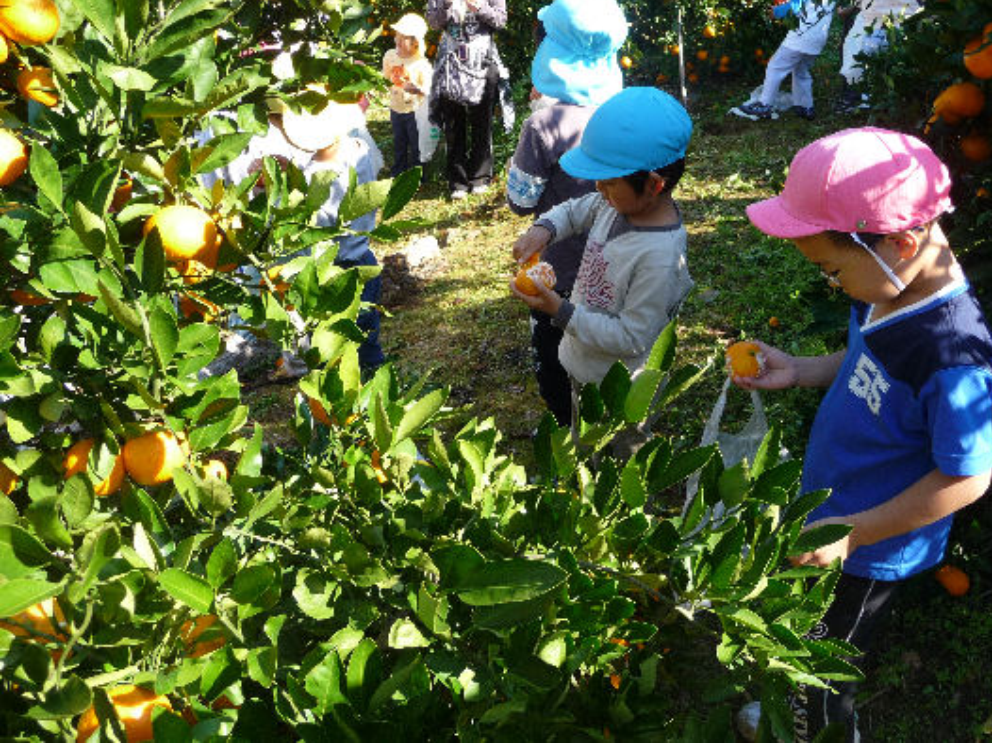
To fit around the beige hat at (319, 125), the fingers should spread 0.5 feet.
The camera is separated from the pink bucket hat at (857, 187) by 5.0 feet.
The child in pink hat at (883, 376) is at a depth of 5.3 feet.
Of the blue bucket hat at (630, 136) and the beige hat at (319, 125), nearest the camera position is the blue bucket hat.
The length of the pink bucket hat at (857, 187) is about 0.8 feet.
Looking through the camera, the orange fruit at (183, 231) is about 3.9 feet away.
